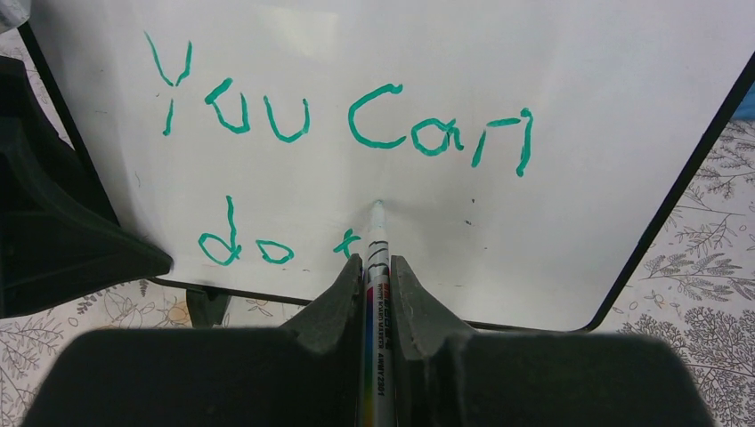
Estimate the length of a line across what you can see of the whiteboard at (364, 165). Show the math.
Actual span ≈ 29.4 cm
Opposite edges: (95, 165), (683, 165)
Apparent span = 683 - 95 = 588 px
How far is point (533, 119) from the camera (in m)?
0.17
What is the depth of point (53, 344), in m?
0.27
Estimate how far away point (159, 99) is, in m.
0.18
